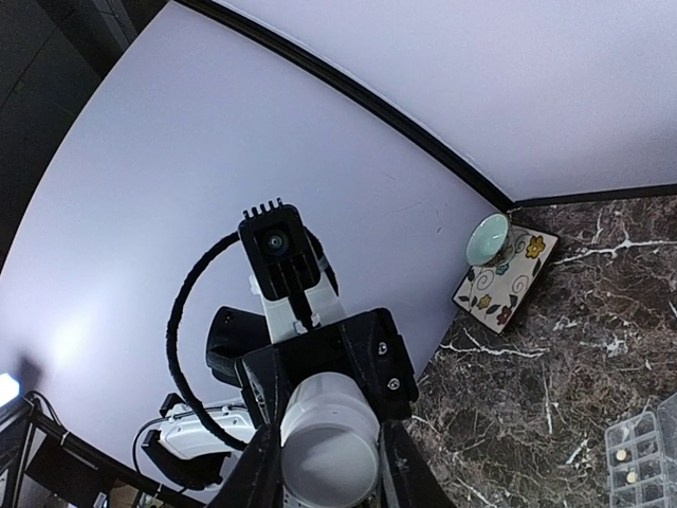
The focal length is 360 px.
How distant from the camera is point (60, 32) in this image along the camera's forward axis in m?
2.01

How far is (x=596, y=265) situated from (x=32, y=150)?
11.575 ft

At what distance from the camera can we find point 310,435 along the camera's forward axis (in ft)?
0.28

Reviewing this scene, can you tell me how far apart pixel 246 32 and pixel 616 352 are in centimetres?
87.8

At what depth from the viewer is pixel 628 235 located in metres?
0.41

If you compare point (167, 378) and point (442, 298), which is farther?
point (442, 298)

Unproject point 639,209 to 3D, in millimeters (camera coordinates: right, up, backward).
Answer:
(478, 70, -412)

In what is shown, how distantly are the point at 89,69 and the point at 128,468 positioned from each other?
328.2 centimetres

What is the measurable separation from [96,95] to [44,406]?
715 mm

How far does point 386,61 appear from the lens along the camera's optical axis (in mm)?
599

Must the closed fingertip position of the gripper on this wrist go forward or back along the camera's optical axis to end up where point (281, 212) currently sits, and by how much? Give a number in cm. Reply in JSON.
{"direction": "forward", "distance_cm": 10.3}

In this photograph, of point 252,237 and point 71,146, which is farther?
point 71,146

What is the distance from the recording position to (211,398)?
69.4cm

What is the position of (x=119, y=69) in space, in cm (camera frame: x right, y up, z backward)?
(-45.5, 40.2, -62.6)

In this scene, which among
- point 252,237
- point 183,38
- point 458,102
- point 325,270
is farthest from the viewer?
point 183,38

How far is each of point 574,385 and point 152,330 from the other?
0.75 metres

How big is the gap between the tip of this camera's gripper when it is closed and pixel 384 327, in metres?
0.11

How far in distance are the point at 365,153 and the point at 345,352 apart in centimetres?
62.5

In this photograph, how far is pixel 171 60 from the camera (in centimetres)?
65.4

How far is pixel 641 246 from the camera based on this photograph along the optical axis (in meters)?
0.39

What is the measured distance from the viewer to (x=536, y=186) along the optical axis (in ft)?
2.18

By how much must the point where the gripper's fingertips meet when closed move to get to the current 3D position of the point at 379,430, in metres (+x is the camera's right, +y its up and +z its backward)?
(0.014, 0.001, -0.003)

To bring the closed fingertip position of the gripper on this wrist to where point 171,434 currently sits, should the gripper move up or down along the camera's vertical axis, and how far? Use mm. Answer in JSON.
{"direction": "down", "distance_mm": 163}

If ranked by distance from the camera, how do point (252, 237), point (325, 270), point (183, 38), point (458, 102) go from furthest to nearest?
point (183, 38) → point (458, 102) → point (325, 270) → point (252, 237)

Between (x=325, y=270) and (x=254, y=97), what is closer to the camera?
(x=325, y=270)

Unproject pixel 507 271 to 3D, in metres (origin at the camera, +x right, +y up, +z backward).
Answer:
(0.347, -0.032, -0.647)

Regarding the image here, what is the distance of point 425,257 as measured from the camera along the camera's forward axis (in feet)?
2.57
